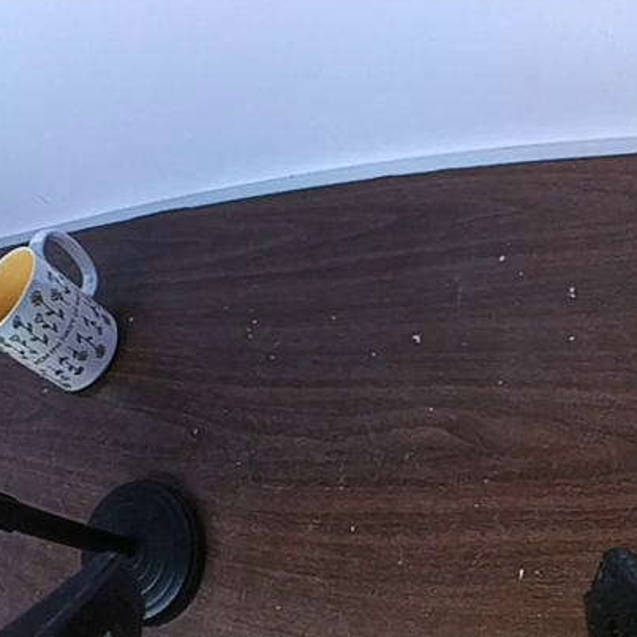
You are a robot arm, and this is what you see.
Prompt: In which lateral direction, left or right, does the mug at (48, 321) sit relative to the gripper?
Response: left

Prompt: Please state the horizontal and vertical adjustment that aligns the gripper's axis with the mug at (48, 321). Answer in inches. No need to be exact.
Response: left 10 and down 3

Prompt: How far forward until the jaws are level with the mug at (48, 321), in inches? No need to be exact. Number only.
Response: 11

